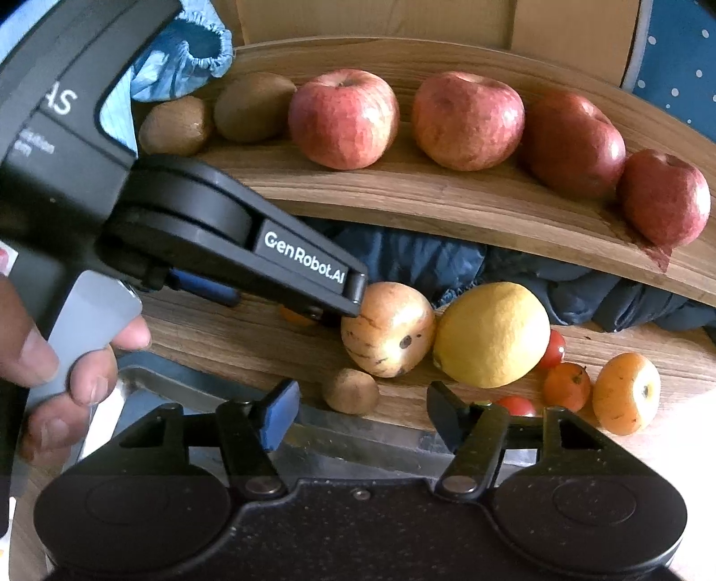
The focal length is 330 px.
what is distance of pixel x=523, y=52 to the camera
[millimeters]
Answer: Approx. 159 mm.
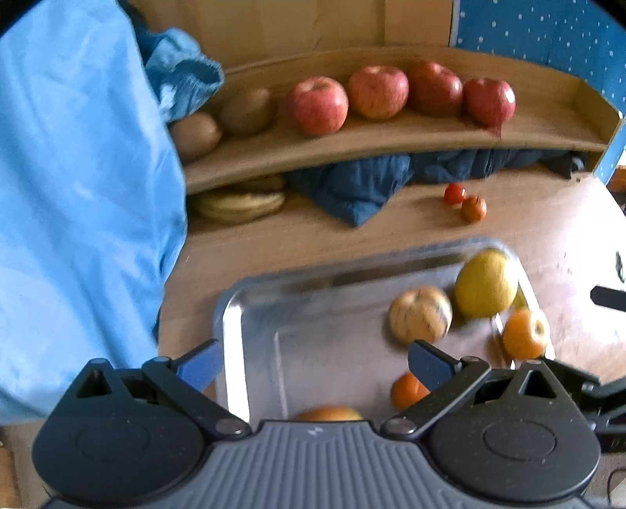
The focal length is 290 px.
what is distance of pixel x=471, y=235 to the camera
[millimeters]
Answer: Approx. 286 mm.
